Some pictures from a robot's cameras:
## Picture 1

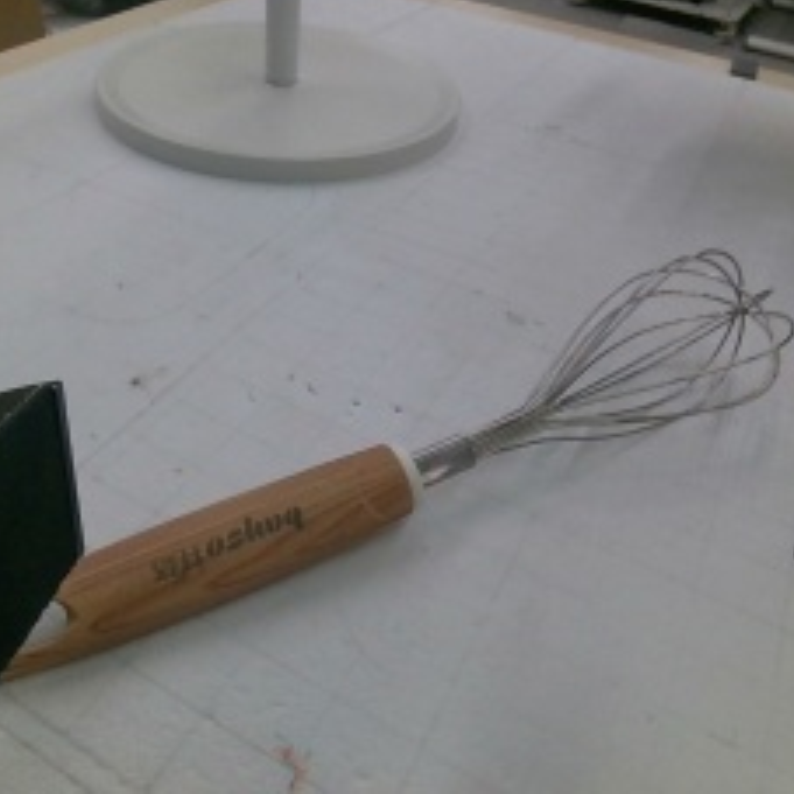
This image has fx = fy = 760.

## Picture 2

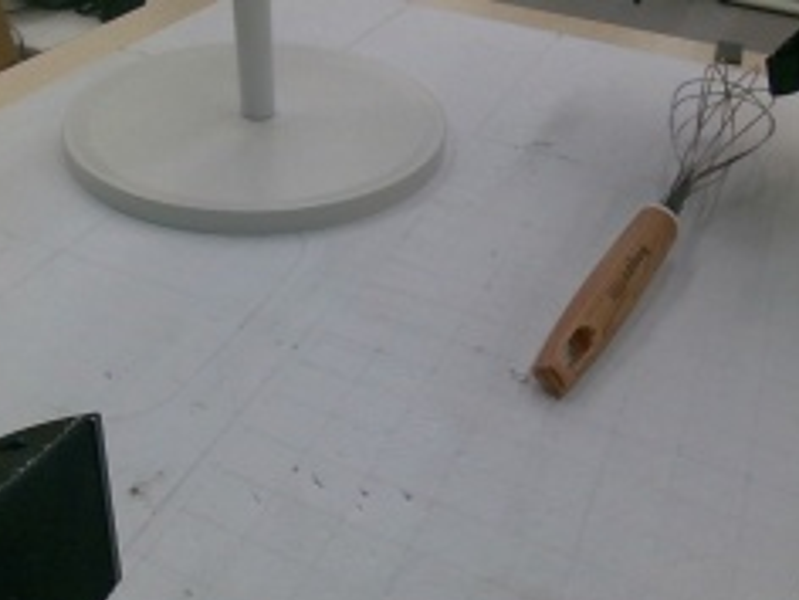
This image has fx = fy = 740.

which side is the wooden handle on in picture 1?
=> left
